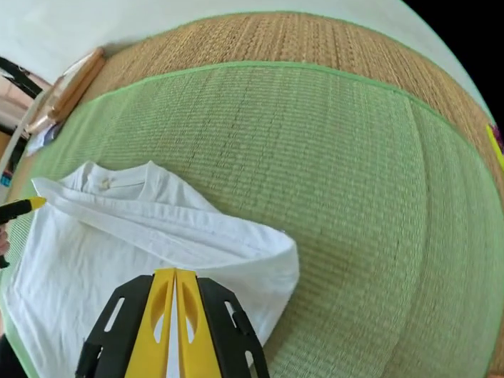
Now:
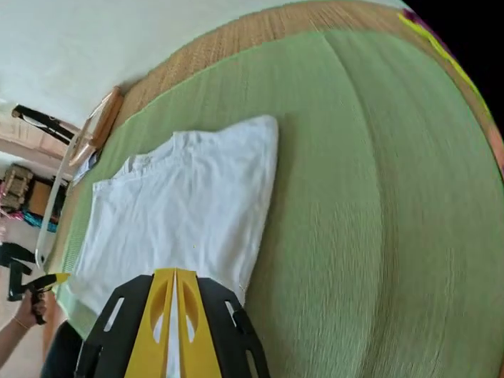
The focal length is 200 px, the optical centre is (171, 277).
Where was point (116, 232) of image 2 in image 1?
[57, 270]
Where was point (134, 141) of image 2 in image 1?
[98, 138]
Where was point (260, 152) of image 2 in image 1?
[253, 296]
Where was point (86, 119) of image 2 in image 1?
[59, 76]
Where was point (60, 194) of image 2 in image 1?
[18, 147]
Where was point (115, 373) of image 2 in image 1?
on the gripper
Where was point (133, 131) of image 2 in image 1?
[100, 120]
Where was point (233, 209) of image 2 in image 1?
hidden
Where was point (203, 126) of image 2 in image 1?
[189, 174]
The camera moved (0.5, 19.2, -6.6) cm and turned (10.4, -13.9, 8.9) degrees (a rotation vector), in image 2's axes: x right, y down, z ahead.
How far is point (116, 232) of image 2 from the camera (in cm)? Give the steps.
Match in image 1: (57, 270)
Lens distortion: too large to triangulate
Depth by eye: about 46.6 cm
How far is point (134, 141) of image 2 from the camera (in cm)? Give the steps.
Match in image 1: (98, 138)
Lens distortion: too large to triangulate
Depth by eye: about 51.5 cm
